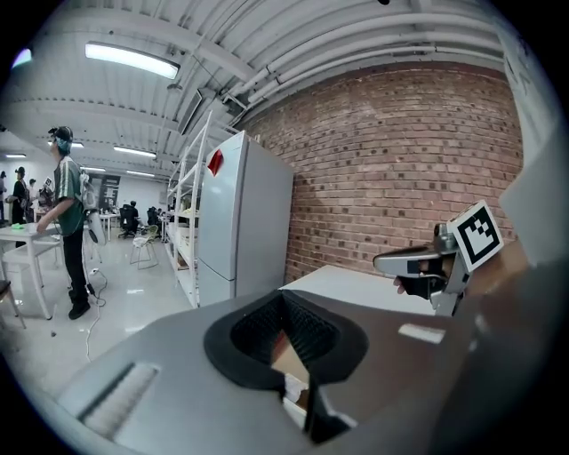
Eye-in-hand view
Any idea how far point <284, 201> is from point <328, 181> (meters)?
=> 0.369m.
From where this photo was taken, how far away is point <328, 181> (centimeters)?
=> 97.2cm.
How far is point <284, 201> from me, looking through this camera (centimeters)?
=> 102.6cm.
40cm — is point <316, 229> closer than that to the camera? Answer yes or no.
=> No.
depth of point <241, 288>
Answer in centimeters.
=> 74.7cm.
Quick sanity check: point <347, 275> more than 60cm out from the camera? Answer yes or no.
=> Yes.
